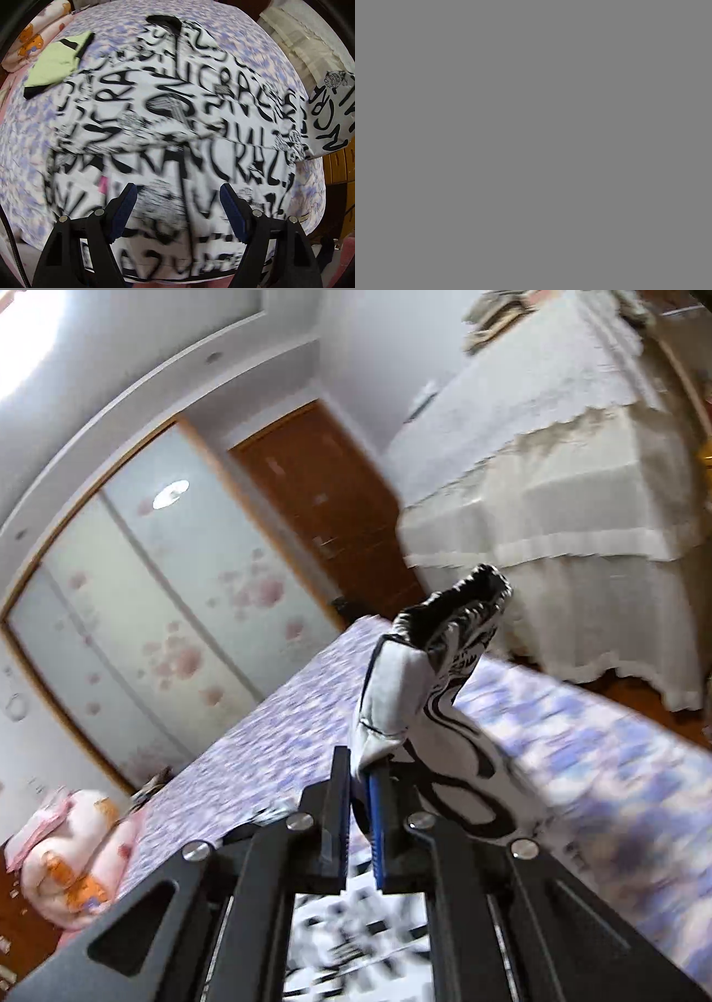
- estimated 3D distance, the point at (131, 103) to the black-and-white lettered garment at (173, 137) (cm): 12.2
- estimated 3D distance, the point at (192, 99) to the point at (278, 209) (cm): 33.5
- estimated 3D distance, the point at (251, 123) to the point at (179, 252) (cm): 32.3
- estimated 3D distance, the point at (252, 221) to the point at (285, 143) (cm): 32.0
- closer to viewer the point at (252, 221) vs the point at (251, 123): point at (252, 221)
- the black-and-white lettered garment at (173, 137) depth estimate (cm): 26.6
